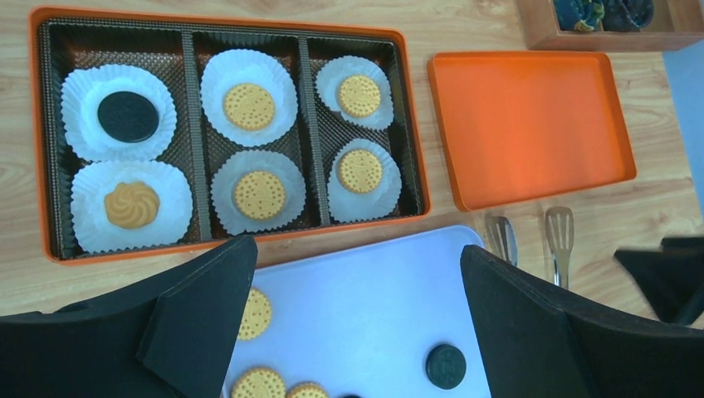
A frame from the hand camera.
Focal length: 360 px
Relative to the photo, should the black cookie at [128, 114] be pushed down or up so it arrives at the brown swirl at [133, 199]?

down

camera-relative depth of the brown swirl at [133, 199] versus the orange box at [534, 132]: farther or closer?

closer

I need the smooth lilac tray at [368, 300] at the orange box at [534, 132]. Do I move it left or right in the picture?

right

